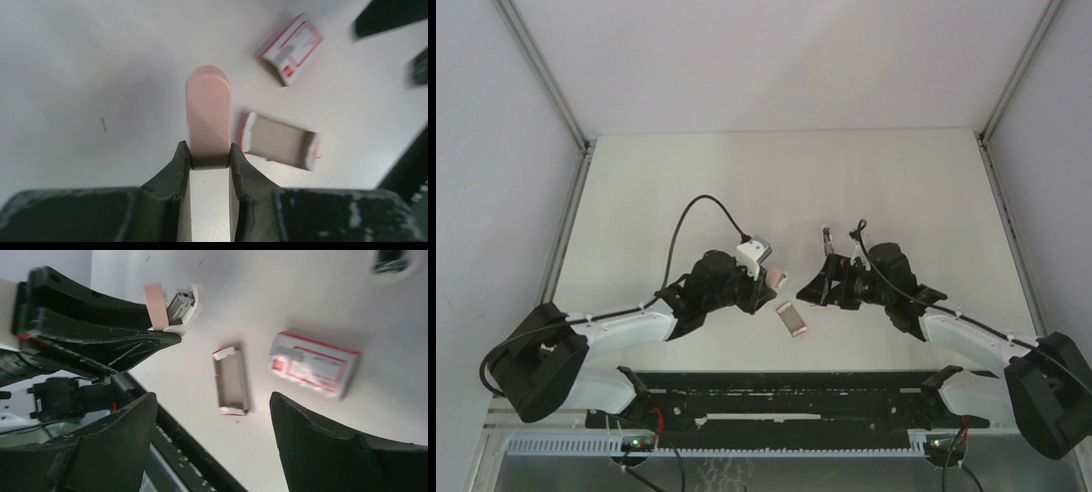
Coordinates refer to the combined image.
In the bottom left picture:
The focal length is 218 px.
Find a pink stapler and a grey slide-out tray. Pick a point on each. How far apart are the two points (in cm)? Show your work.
Pink stapler: pixel (174, 305), depth ≈ 19.8 cm
Grey slide-out tray: pixel (231, 382), depth ≈ 25.6 cm
Difference in the image plane ≈ 9.2 cm
Depth difference = 25.6 − 19.8 = 5.8 cm
Straight-line distance = √(difference in the image plane² + depth difference²) = √(9.2² + 5.8²) = 10.9 cm
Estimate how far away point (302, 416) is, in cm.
9.8
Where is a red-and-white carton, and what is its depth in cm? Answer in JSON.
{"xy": [316, 365], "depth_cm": 17.3}
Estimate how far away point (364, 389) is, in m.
0.162
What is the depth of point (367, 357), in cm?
16.0
